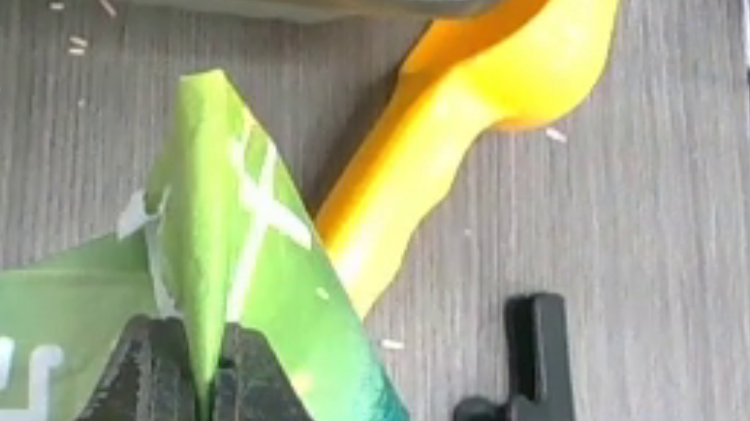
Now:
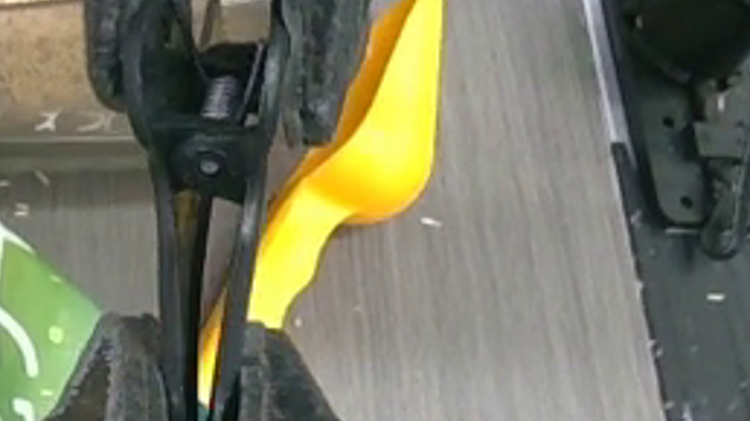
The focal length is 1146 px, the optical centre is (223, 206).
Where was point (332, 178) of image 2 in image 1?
[490, 71]
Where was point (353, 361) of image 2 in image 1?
[457, 295]
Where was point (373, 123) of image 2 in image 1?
[558, 6]
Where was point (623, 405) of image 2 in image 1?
[733, 381]
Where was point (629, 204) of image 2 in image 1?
out of view
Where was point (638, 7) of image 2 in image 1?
out of view
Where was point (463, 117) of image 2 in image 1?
hidden
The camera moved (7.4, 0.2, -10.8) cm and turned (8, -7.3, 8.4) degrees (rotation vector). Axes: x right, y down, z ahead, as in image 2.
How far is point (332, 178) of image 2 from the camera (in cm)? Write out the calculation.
Match in image 1: (490, 71)
Lens distortion: small
Without the rotation = (490, 71) rotated by (-8, 7.3, -8.4) degrees = (634, 180)
Parallax in x = 634 - 332 = 302 px
Pixels from centre = 634 - 223 = 411 px
Depth = (focal length * move right - pixels from centre * move ahead) / parallax = (1146 * 7.4 - 411 * (-10.8)) / 302 = (8480.4 - (-4438.8)) / 302 = 12919.2 / 302 = 42.8 cm
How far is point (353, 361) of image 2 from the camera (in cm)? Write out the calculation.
Match in image 1: (457, 295)
Lens distortion: small
Without the rotation = (457, 295) rotated by (-8, 7.3, -8.4) degrees = (643, 416)
Parallax in x = 643 - 353 = 290 px
Pixels from centre = 643 - 223 = 420 px
Depth = (focal length * move right - pixels from centre * move ahead) / parallax = (1146 * 7.4 - 420 * (-10.8)) / 290 = (8480.4 - (-4536)) / 290 = 13016.4 / 290 = 44.9 cm
